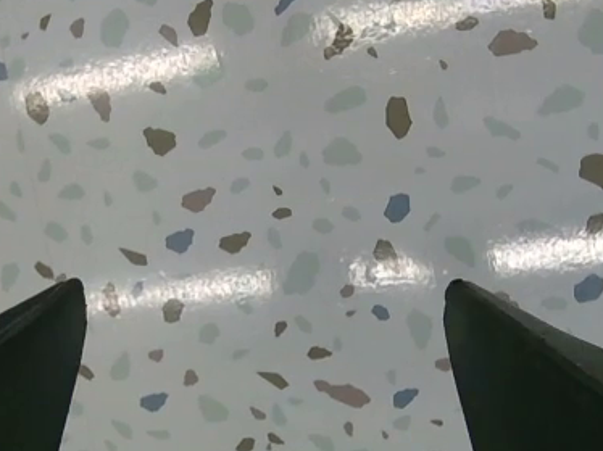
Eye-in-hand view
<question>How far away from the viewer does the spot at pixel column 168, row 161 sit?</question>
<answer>34.6 centimeters</answer>
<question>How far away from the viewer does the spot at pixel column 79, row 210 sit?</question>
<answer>36.3 centimeters</answer>
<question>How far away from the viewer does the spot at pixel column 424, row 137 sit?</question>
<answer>31.7 centimeters</answer>
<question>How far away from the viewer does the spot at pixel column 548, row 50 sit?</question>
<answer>29.8 centimeters</answer>
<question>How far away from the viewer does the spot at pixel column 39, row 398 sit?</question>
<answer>11.7 centimeters</answer>
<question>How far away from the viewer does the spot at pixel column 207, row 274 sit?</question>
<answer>35.5 centimeters</answer>
